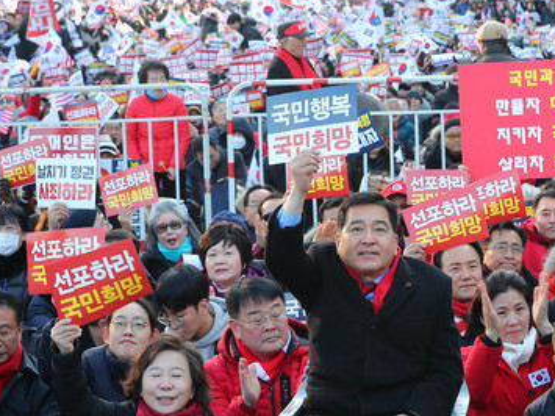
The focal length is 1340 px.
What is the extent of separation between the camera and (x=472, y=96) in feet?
24.7

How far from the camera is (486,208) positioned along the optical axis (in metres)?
6.86

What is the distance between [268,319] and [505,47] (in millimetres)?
4863

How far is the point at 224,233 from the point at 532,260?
5.73 feet

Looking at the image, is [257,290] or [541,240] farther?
[541,240]

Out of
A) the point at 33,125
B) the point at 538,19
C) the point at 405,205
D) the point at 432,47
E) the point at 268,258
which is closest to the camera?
the point at 268,258

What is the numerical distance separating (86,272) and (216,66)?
12193 mm

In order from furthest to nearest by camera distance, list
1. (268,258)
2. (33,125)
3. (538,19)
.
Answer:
1. (538,19)
2. (33,125)
3. (268,258)

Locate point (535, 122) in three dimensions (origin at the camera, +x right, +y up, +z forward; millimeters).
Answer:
(1459, 483, 7520)

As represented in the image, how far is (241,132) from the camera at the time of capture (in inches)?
428

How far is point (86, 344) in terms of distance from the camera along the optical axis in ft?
21.6

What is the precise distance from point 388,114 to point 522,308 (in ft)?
12.1

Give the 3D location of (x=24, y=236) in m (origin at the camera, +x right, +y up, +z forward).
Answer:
(-1.50, -0.17, 8.01)

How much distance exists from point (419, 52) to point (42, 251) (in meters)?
15.7

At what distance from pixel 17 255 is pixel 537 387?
3.49 m

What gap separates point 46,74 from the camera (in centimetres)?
1595

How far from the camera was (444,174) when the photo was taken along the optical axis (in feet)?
25.4

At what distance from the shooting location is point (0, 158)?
8835mm

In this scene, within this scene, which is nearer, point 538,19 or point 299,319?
point 299,319

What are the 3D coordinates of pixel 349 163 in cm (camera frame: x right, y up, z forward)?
(51, 32, 952)

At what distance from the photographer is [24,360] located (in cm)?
586

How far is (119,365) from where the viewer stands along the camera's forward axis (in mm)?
5882

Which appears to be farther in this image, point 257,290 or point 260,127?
point 260,127
